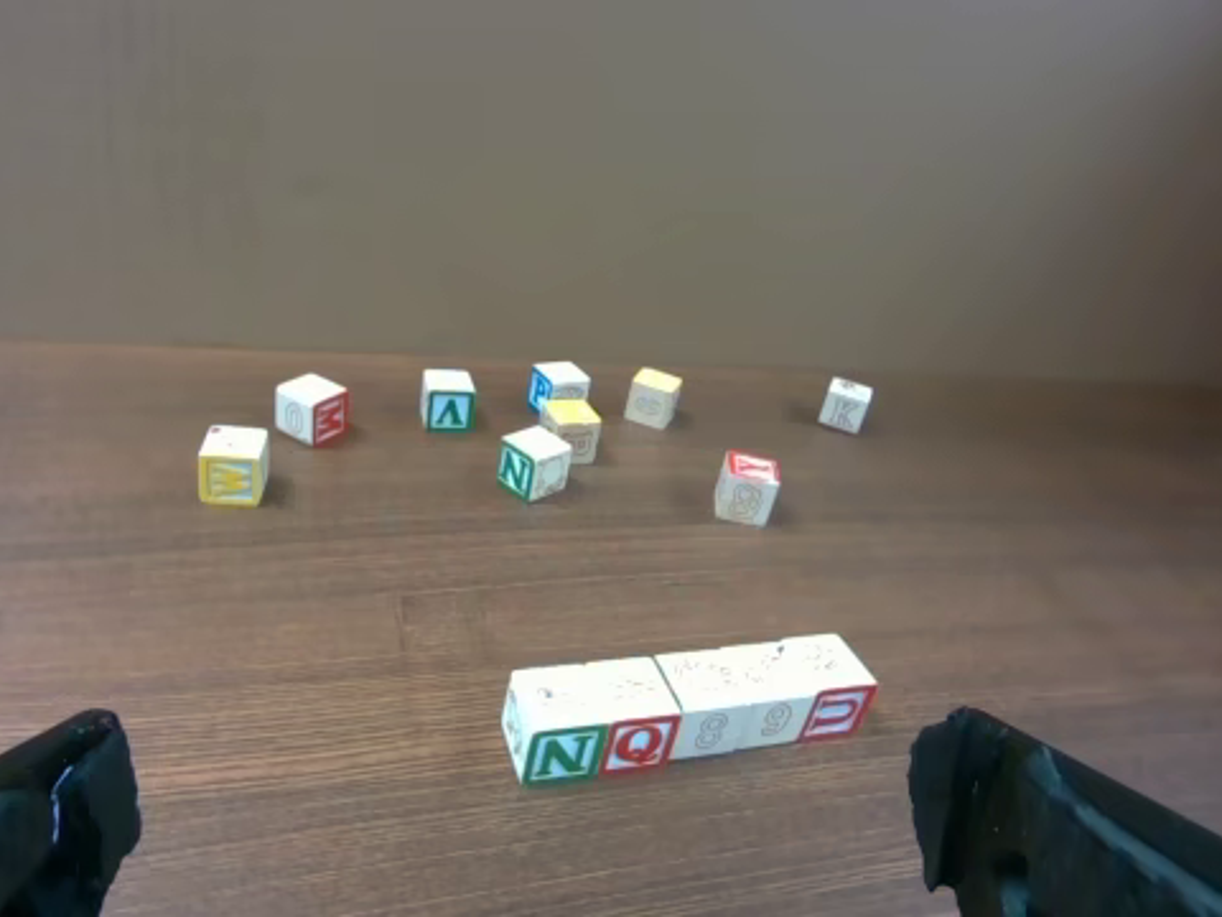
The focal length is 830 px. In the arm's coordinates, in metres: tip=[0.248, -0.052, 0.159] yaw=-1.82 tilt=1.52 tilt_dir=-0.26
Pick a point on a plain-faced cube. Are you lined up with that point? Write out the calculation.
Plain-faced cube: at (749, 475)
Where the gripper would land if lowered vertically: below the picture
Offset right in the picture: about 0.144 m
Offset up in the picture: about 0.345 m
Picture right, in the arm's axes = (cos(yaw), sin(yaw)) = (cos(-1.82), sin(-1.82)) = (-0.247, -0.969)
Picture up, in the arm's axes = (-sin(yaw), cos(yaw)) = (0.969, -0.247)
Move = offset right * picture right + offset up * picture up = 0.144 * (-0.247, -0.969) + 0.345 * (0.969, -0.247) = (0.299, -0.225) m
Goal = tip + move = (0.248, -0.052) + (0.299, -0.225) = (0.547, -0.277) m
Length of the move = sqrt(0.299^2 + (-0.225)^2) = 0.374 m
Lined up (within 0.02 m)? 0.374 >= 0.02, so no
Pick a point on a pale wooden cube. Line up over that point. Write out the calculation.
Pale wooden cube: at (574, 424)
Where the gripper would land if lowered vertically: below the picture
Offset right in the picture: about 0.043 m
Offset up in the picture: about 0.382 m
Picture right, in the arm's axes = (cos(yaw), sin(yaw)) = (cos(-1.82), sin(-1.82)) = (-0.247, -0.969)
Picture up, in the arm's axes = (-sin(yaw), cos(yaw)) = (0.969, -0.247)
Move = offset right * picture right + offset up * picture up = 0.043 * (-0.247, -0.969) + 0.382 * (0.969, -0.247) = (0.360, -0.136) m
Goal = tip + move = (0.248, -0.052) + (0.360, -0.136) = (0.608, -0.188) m
Length of the move = sqrt(0.360^2 + (-0.136)^2) = 0.385 m
Lined up before moving (within 0.02 m)? 0.385 >= 0.02, so no
